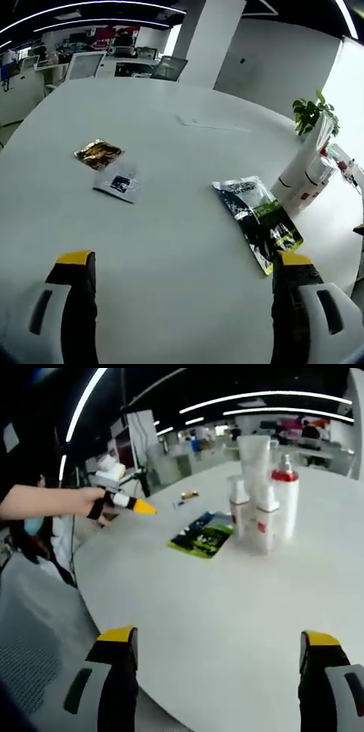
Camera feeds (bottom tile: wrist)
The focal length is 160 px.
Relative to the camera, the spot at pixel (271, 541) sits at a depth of 221 millimeters.
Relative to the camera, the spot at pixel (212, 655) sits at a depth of 146 millimeters.
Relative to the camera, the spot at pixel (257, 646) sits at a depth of 136 millimeters.
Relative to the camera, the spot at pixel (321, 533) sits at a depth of 231 millimeters.
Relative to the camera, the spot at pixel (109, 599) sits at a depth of 267 millimeters.
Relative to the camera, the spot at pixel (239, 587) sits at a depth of 206 millimeters.
